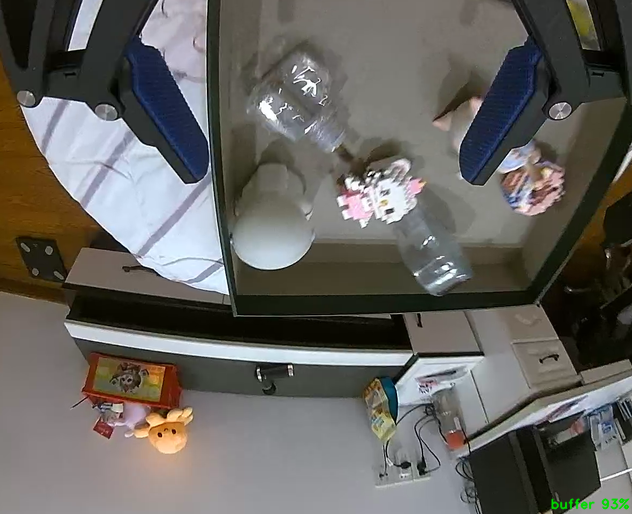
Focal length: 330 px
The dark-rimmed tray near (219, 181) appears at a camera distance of 16.9 centimeters.
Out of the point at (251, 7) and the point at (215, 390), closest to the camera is the point at (251, 7).
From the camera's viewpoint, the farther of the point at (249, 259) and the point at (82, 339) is the point at (82, 339).
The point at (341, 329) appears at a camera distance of 108.3 centimeters.
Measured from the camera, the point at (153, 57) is 6.7 centimeters away.
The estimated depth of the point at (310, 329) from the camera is 105.5 centimeters.
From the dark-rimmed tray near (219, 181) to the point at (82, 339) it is 104.9 centimeters.
